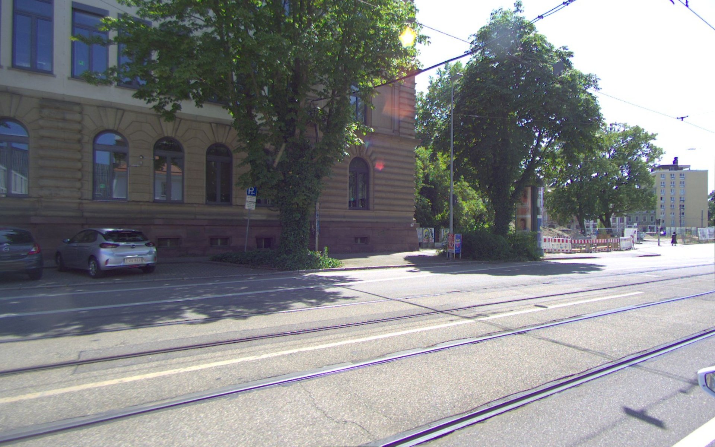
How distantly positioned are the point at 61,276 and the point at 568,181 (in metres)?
72.0

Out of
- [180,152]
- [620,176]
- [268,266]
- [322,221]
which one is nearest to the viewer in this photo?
[268,266]

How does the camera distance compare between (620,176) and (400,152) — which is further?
(620,176)

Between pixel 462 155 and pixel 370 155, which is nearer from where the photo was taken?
pixel 462 155

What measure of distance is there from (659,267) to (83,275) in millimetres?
21280

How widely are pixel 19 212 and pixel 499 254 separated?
20885mm

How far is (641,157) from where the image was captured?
7032 centimetres

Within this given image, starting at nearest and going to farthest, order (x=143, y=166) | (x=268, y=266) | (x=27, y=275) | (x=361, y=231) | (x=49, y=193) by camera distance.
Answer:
(x=27, y=275) < (x=268, y=266) < (x=49, y=193) < (x=143, y=166) < (x=361, y=231)

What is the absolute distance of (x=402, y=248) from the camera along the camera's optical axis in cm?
2312

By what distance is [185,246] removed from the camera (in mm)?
17079

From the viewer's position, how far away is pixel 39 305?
292 inches

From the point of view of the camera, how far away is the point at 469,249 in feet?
64.1

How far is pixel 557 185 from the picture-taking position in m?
68.9

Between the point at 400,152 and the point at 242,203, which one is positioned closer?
the point at 242,203

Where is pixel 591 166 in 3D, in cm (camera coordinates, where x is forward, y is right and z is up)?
(6115, 3852, 954)

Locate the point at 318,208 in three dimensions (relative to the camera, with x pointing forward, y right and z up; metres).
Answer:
(20.25, -2.33, 0.96)

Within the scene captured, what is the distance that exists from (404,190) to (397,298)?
15.9 m

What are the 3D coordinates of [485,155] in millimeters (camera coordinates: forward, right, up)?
(18549, 6306, 3433)

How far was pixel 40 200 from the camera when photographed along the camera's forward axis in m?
14.5

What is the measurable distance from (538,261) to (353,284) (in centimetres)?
1197

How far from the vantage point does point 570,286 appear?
9.88 metres

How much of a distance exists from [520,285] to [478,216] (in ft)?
81.0

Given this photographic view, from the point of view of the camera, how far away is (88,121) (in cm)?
1537
